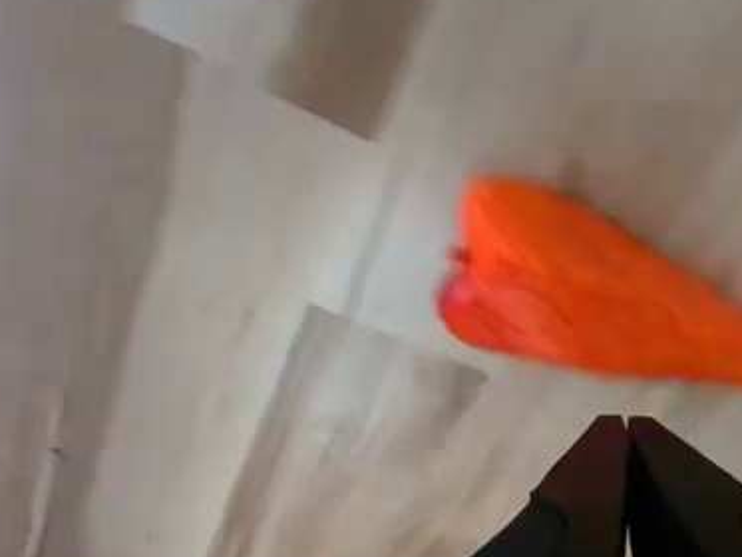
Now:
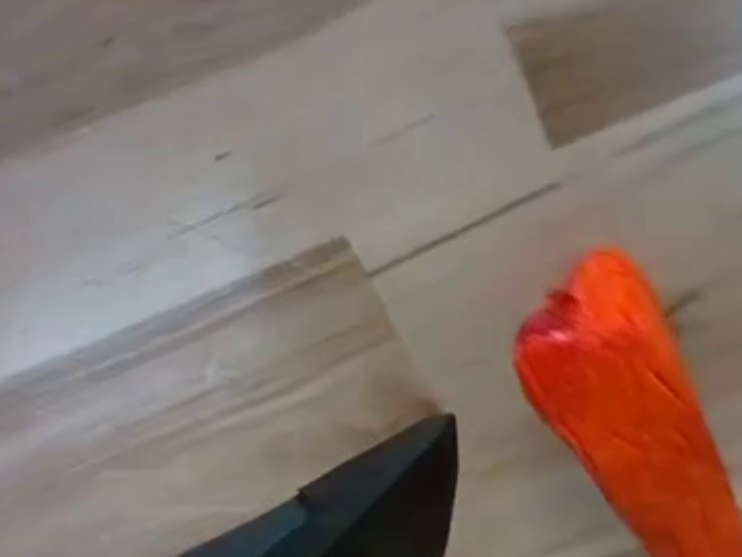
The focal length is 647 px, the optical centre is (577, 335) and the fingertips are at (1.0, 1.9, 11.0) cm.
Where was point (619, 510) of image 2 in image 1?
[626, 374]
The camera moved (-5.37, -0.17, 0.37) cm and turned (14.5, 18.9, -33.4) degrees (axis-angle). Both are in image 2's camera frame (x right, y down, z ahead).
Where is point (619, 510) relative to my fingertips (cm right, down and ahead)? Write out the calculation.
Same point in image 1: (626, 374)
Lens distortion: small
Corrected for the turn = (626, 374) rotated by (-14.5, -18.9, 33.4) degrees = (334, 499)
Shift in x = 334 - 619 = -285 px
Pixels from centre = 334 - 577 = -243 px
Depth = (focal length × move right - pixels from centre × move ahead) / shift = (647 × (-5.37) - (-243) × 0.37) / (-285) = (-3474.39 - (-89.91)) / (-285) = -3384.48 / (-285) = 11.9 cm
Right of the camera = (x - centre x) × depth / focal length = (619 - 577) × 11.9 / 647 = 0.8 cm
Down from the camera = (y - centre y) × depth / focal length = (510 - 335) × 11.9 / 647 = 3.2 cm
From the fingertips = (right, down, depth) - fingertips = (0.8, 3.2, 11.9) - (1.0, 1.9, 11.0) = (-0.2, 1.3, 0.9) cm
Between the fingers? maybe
